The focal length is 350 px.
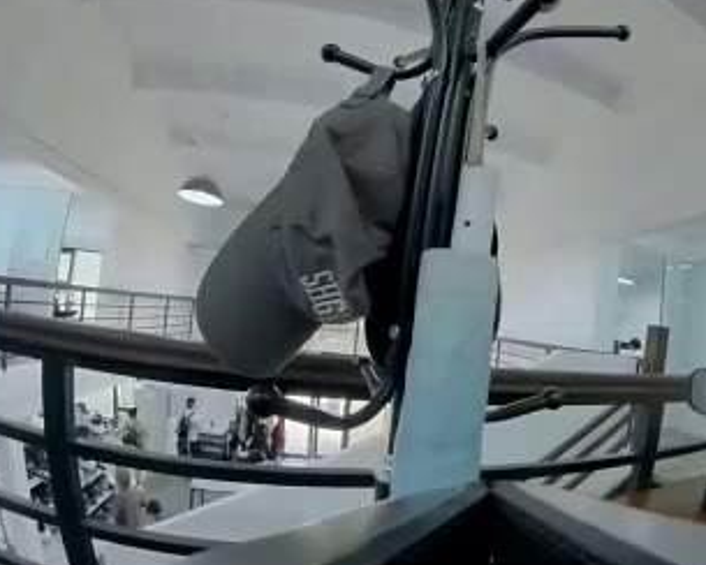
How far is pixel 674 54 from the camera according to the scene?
6.411 ft

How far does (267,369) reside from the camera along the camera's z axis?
310 mm

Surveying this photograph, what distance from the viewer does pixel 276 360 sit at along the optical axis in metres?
0.31

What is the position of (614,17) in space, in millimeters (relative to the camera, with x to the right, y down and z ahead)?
(1931, -2336, 1980)

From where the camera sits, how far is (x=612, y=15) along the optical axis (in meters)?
1.98

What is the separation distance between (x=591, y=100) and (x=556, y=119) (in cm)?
56.5

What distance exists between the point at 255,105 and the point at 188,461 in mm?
4787

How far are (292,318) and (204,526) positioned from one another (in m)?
2.46

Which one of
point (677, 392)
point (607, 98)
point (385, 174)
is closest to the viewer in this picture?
point (385, 174)

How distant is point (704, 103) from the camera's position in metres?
1.78

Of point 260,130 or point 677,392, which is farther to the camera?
point 260,130

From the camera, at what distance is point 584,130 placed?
339.4cm

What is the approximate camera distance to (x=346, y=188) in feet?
0.88

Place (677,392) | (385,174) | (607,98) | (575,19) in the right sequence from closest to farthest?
1. (385,174)
2. (677,392)
3. (575,19)
4. (607,98)

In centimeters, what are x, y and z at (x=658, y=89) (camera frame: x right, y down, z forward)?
(275.8, -203.1, 229.3)

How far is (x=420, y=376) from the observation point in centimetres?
23.1

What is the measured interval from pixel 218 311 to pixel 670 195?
3.38 metres

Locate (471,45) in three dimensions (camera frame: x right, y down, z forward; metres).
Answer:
(0.099, -0.240, 0.302)

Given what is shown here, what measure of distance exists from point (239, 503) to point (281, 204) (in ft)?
8.60

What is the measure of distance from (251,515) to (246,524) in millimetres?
92

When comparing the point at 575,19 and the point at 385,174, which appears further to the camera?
the point at 575,19

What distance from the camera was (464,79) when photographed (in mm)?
306

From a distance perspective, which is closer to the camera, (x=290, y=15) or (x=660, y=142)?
(x=660, y=142)
